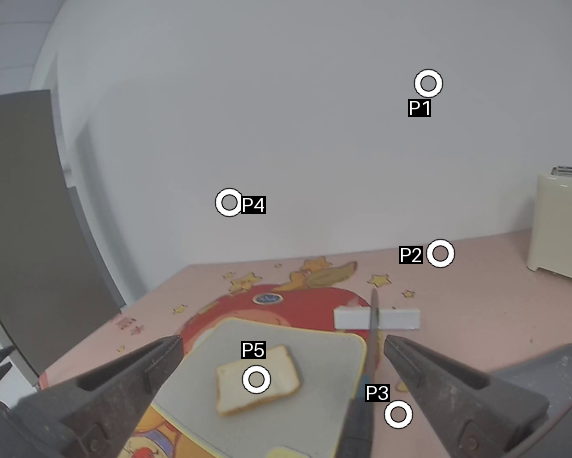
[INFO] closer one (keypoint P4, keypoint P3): keypoint P3
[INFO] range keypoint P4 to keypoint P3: 57.0 centimeters
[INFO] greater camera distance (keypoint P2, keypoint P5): keypoint P2
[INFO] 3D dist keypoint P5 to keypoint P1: 57.7 centimeters
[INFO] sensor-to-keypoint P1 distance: 32.2 centimeters
